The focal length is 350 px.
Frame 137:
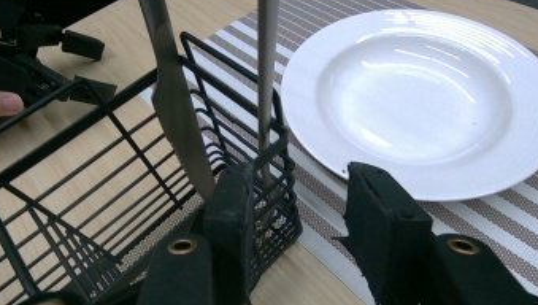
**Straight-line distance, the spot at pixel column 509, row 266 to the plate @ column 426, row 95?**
15.1 cm

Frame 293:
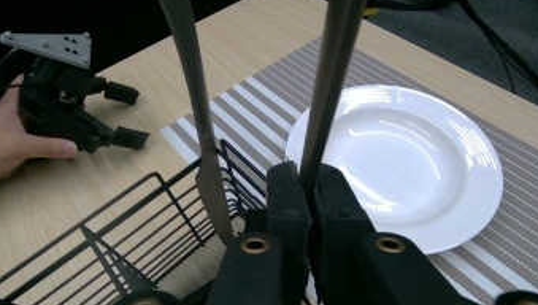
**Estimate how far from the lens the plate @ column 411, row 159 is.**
37.7 cm

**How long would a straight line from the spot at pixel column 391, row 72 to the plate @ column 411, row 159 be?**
15.8 cm

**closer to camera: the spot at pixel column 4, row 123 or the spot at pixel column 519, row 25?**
the spot at pixel column 4, row 123

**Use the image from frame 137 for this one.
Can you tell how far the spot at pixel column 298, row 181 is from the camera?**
27.6 cm

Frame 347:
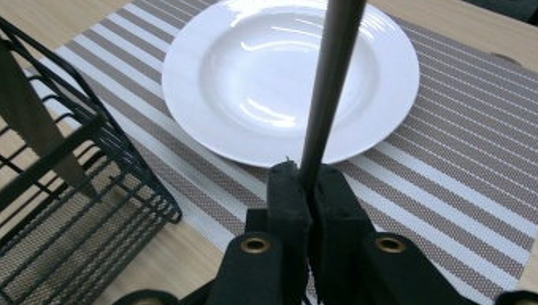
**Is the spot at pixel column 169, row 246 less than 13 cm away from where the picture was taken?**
no

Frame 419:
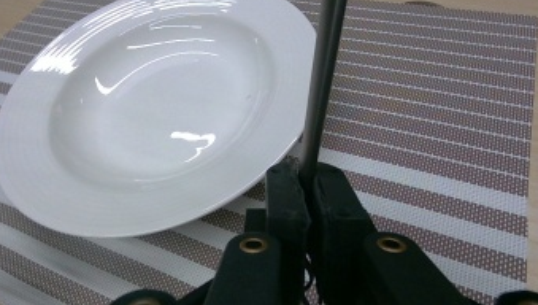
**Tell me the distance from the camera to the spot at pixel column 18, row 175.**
19.5 cm

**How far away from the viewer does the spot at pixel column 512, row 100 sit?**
21.2 cm

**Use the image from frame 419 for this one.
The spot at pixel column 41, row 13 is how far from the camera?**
35.8 cm

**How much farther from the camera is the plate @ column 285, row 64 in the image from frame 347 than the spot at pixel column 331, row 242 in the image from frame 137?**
8.4 cm

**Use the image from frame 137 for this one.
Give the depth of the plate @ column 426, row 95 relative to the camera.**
30.5 cm

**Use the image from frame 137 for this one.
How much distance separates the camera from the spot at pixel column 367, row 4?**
41.3 cm

